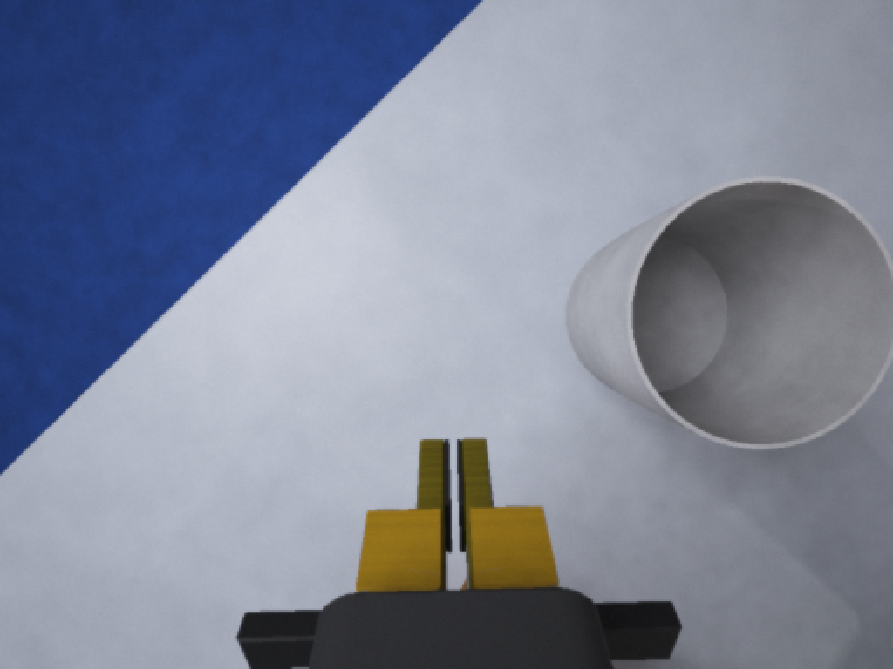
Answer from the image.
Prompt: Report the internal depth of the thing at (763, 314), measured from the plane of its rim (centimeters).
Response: 10

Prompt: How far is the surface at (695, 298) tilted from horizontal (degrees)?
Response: 0

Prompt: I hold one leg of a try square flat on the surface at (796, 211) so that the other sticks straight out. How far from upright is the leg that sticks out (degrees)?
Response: 90

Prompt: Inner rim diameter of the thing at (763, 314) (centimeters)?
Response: 9

